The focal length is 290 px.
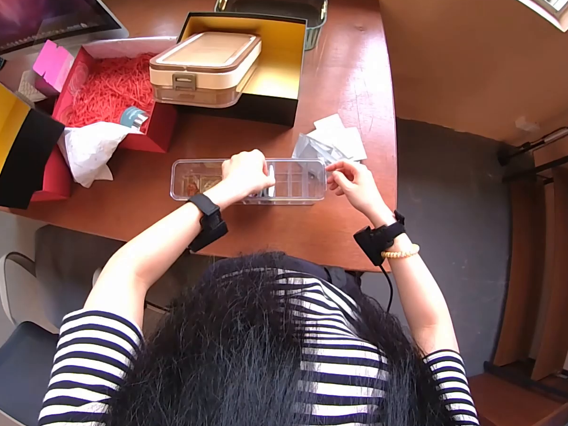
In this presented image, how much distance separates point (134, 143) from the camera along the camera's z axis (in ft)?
1.685

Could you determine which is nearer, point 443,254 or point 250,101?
point 250,101

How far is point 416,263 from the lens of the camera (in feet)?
1.335

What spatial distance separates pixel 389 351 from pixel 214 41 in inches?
26.03

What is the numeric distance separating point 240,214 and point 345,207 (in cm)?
21.9

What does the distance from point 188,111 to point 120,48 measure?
0.250 metres

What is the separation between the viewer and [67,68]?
18.79 inches

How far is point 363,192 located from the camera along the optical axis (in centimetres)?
46.4

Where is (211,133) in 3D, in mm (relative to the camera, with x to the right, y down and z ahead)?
(-158, -174, 605)

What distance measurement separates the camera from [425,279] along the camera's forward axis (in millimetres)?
388

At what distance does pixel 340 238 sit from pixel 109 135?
0.518 metres

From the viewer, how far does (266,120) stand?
1.985ft

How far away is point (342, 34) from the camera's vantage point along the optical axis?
0.669 m

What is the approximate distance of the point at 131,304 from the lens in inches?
10.56

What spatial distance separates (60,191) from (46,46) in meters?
0.347

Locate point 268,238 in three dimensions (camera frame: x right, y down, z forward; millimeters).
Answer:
(-31, 52, 597)

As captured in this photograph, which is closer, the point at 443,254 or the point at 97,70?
the point at 97,70

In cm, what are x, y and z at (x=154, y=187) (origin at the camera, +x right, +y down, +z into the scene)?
(-30.2, -5.7, 62.9)

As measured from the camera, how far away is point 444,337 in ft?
1.104

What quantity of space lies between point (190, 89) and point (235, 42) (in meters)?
0.250
